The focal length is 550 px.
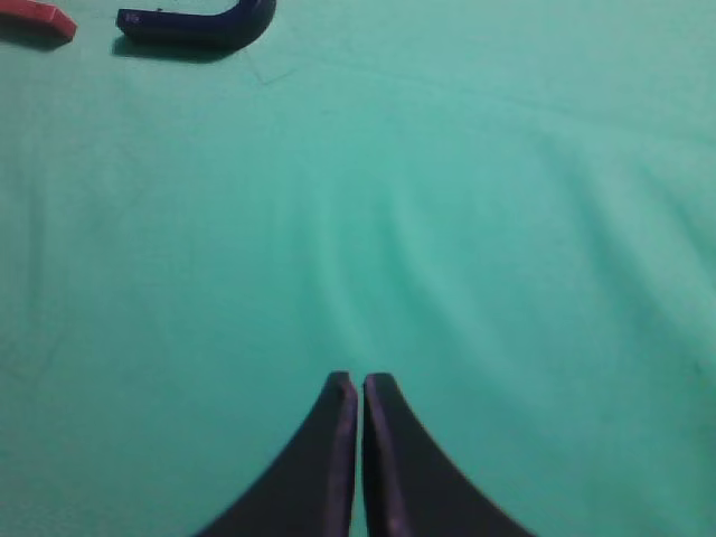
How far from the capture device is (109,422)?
0.302 metres

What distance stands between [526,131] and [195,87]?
198 mm

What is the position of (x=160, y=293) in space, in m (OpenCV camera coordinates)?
(-0.114, 0.026, 0.313)

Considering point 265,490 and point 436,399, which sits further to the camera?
point 436,399

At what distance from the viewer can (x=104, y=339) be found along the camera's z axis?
31.2cm

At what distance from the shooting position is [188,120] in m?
0.330

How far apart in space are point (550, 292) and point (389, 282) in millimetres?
88

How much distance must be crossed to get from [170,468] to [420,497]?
10.37 inches

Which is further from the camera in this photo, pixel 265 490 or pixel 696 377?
pixel 696 377

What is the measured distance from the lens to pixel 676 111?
1.010ft

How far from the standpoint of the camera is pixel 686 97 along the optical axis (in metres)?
0.308

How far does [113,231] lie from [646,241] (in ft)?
0.986

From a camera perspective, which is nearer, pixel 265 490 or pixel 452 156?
pixel 265 490

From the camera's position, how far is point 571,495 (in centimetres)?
27.9

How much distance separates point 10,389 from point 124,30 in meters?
0.217

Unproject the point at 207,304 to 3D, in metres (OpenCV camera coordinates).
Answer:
(-0.086, 0.032, 0.309)

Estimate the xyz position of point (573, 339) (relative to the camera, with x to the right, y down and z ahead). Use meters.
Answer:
(0.113, 0.049, 0.293)

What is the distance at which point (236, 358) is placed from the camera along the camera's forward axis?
0.991 ft

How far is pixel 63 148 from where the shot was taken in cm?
33.7

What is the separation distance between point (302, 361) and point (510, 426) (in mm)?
114

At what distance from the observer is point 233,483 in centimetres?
29.1
